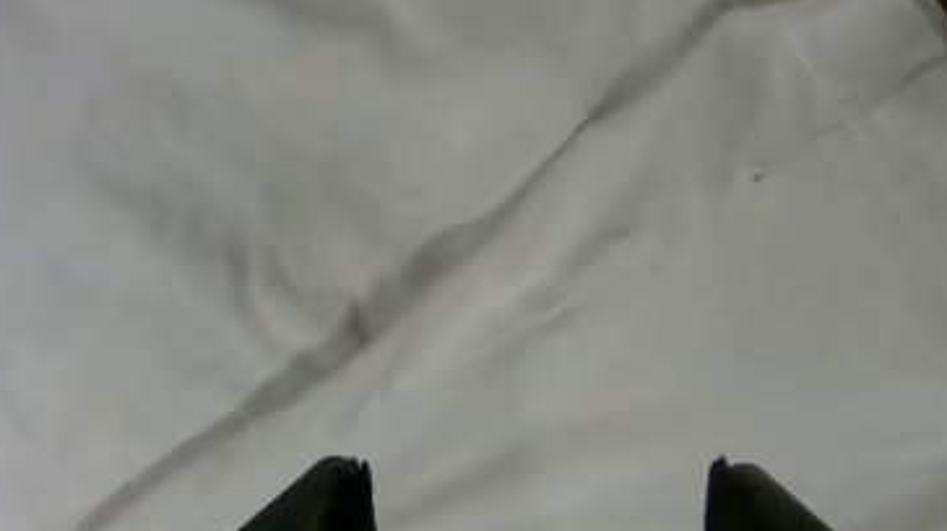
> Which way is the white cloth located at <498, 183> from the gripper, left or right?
left
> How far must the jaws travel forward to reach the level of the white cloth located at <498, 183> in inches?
4.8 in
